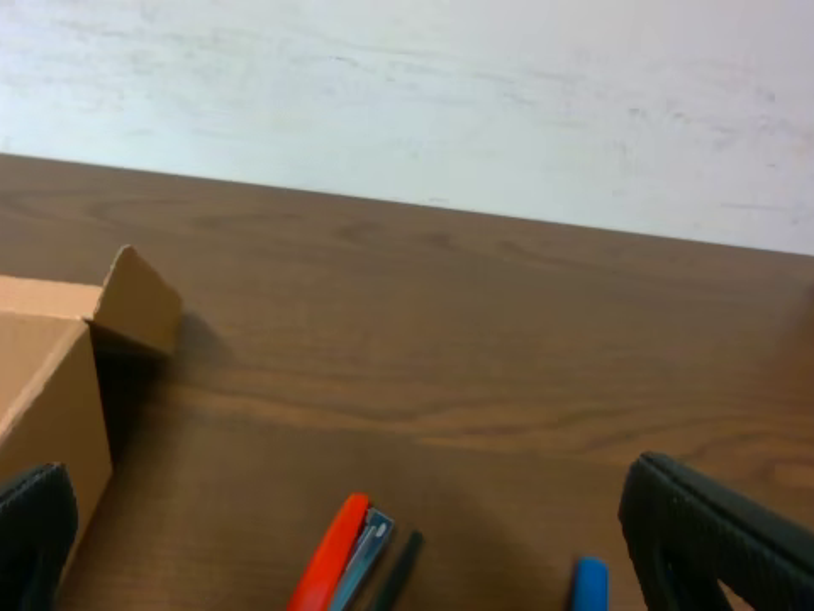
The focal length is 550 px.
how far to strafe and how far to raise or lower to aim at the blue pen at [590, 571]
A. left: 11.9 centimeters, up: 15.0 centimeters B. left: 11.9 centimeters, down: 15.0 centimeters C. right: 11.9 centimeters, down: 15.0 centimeters D. right: 11.9 centimeters, up: 15.0 centimeters
=> C
The blue pen at [590, 571]: still ahead of the fingertips after they advance 5 centimeters in the direction they face?
A. No B. Yes
=> B
